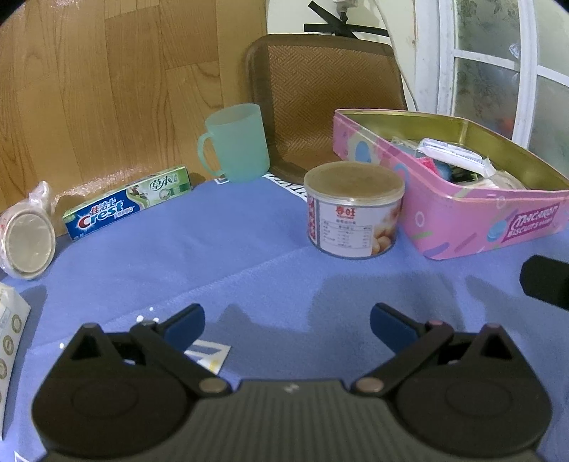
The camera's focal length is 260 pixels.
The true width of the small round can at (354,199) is 7 cm.
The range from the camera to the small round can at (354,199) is 18 cm.
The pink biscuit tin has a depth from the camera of 18 cm.
